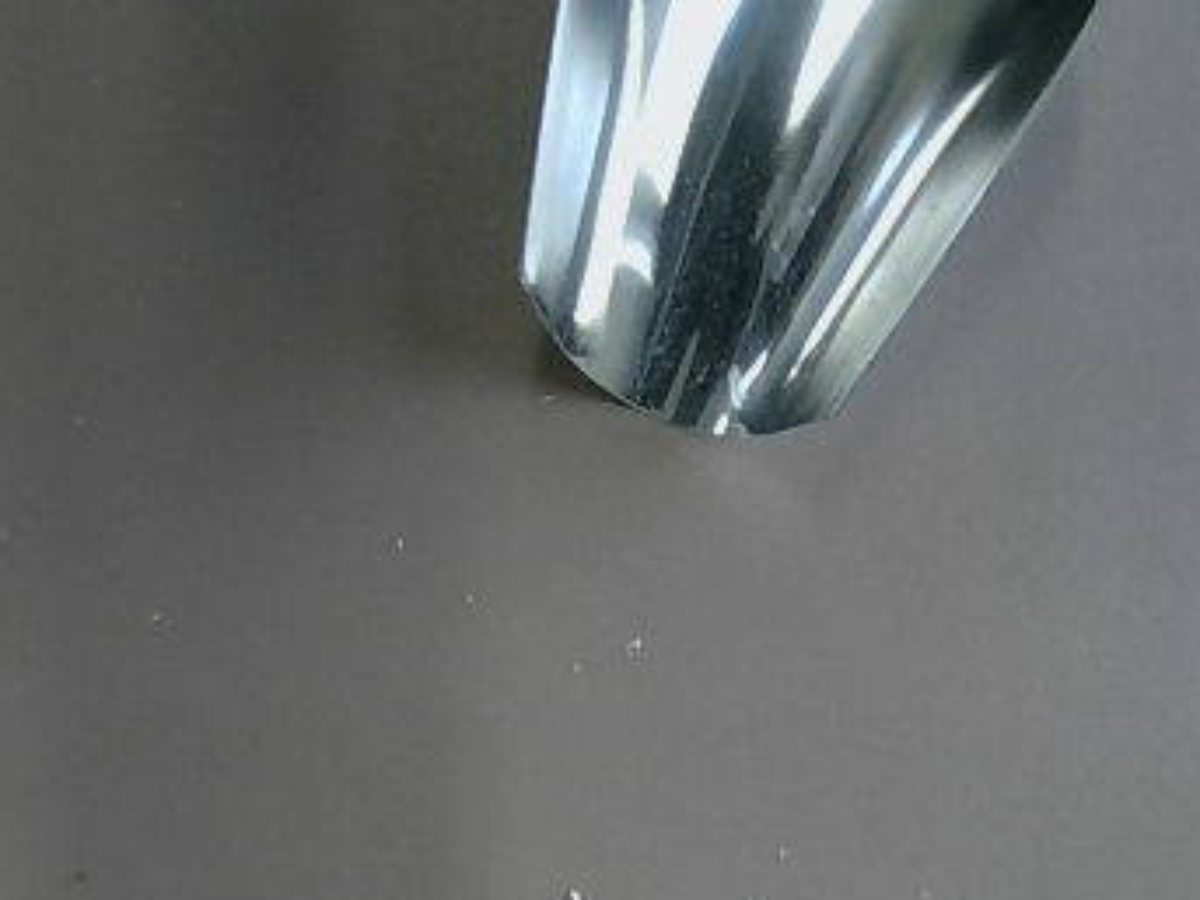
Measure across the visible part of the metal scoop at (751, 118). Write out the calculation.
Real size ≈ 8.9 cm
Endpoints: (542, 84), (1004, 161)
Apparent size = √((1004 − 542)² + (161 − 84)²) = 468 px
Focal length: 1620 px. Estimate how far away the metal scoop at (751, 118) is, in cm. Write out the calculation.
Distance = focal length × real size / apparent size = 1620 × 8.9 / 468 = 30.8 cm
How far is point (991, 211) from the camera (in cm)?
33.0
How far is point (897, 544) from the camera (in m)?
0.336
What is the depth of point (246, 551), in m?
0.340
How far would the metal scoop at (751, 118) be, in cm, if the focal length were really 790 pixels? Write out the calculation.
Distance = focal length × real size / apparent size = 790 × 8.9 / 468 = 15.0 cm
